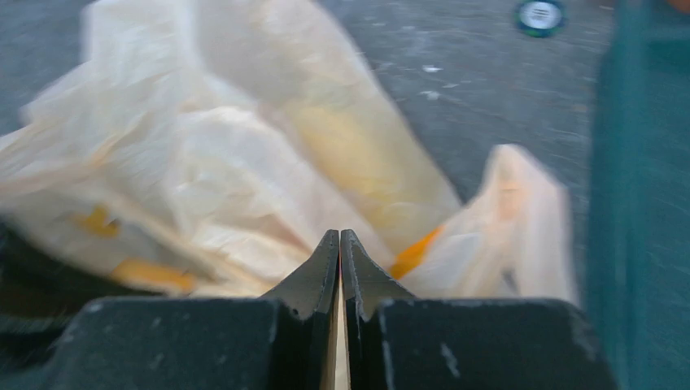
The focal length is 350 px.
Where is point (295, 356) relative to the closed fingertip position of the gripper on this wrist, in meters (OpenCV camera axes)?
(-0.005, 0.004, -0.103)

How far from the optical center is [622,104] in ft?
0.90

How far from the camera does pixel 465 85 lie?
294mm

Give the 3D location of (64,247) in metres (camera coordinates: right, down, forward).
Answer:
(-0.162, 0.030, 0.203)

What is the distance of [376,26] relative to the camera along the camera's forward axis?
0.32 metres

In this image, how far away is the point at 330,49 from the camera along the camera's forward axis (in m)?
0.27

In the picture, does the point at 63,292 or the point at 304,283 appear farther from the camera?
the point at 63,292

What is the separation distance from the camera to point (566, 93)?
0.28m

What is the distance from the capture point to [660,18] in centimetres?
28.5

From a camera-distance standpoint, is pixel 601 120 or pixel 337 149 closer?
pixel 337 149

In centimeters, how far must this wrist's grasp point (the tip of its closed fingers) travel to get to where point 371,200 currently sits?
9.3

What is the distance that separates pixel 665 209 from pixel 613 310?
0.09 metres

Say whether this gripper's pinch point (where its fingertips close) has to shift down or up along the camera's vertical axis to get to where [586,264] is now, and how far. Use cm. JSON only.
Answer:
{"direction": "down", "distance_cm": 3.3}

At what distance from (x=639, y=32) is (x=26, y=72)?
1.856ft

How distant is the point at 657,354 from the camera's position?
23.7 centimetres

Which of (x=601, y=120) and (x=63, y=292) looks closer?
(x=63, y=292)

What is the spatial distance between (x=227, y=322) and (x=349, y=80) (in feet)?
0.83

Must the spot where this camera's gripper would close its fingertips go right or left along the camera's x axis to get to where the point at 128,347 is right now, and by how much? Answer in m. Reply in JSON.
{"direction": "left", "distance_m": 0.018}

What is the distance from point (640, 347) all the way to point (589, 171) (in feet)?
0.42

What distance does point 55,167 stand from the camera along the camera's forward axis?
208mm

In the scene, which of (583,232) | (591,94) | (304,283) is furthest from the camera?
(591,94)

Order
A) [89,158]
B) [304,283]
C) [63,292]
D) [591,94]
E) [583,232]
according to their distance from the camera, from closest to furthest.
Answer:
[304,283]
[63,292]
[89,158]
[583,232]
[591,94]

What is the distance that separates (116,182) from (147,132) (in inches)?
1.41

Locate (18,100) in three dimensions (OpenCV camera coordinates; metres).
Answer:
(-0.322, -0.095, 0.345)

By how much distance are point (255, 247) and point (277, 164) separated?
0.150ft

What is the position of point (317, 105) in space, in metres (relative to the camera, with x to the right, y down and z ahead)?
(-0.019, -0.067, 0.258)

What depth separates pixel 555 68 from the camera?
287mm
